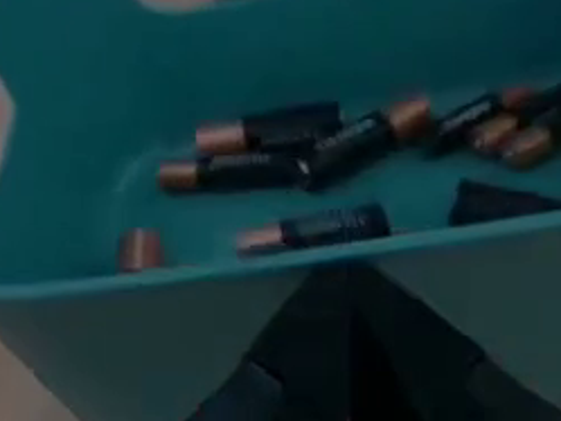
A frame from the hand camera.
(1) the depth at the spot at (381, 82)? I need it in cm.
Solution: About 25.2 cm.
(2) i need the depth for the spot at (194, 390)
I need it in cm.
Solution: I'd say 14.6 cm.
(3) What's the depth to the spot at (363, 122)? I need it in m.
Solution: Close to 0.238 m.
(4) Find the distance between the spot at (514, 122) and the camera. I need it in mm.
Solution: Estimated at 233 mm.
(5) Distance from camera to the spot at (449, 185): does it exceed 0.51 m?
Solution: no
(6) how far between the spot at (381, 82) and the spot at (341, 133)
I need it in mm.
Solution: Approximately 29 mm.
